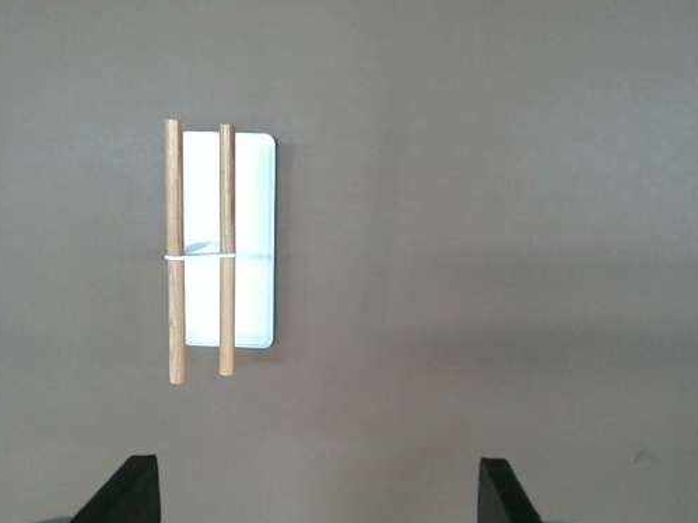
Q: the depth at the point at column 511, row 157, in inches?
A: Approximately 23.7 in.
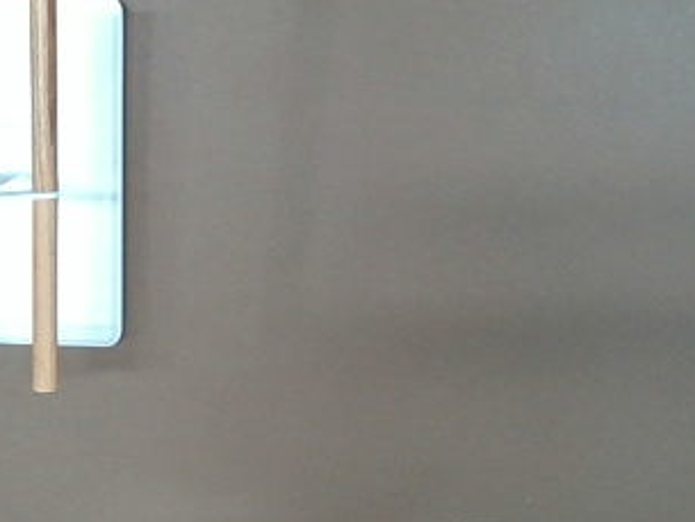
Q: the depth at the point at column 454, row 64, in inches?
A: Approximately 23.9 in.
